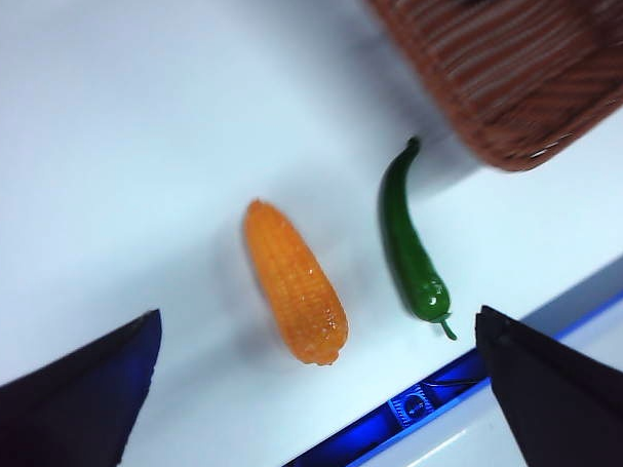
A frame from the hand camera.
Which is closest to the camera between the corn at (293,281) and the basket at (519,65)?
the corn
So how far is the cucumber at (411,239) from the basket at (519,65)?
about 7.2 inches
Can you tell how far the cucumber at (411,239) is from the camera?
about 14.2 inches
